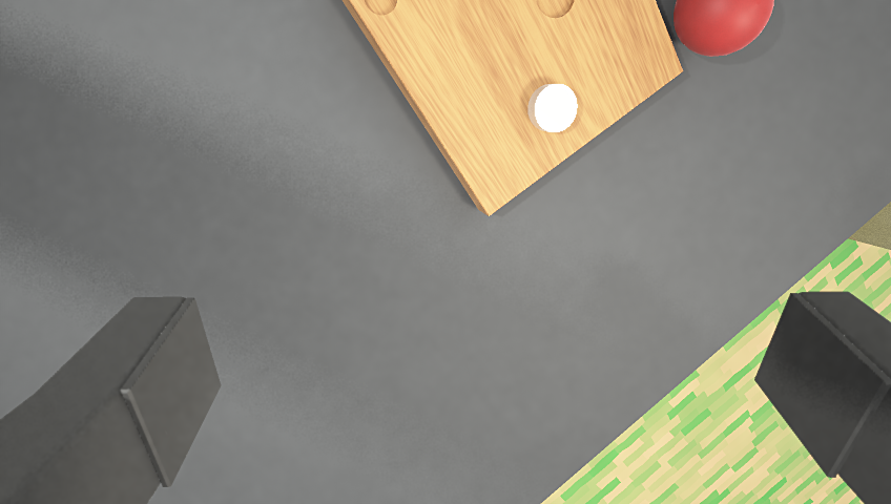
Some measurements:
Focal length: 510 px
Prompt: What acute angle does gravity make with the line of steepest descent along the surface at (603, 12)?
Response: 90 deg

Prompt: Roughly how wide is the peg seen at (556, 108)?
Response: 1.2 inches

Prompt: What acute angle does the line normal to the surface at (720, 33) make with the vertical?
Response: 51 deg

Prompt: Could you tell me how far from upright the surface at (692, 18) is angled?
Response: 12 deg

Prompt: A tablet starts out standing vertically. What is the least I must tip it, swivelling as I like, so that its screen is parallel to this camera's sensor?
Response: 67 deg

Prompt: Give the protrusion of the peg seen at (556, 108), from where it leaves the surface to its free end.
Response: 0.4 inches

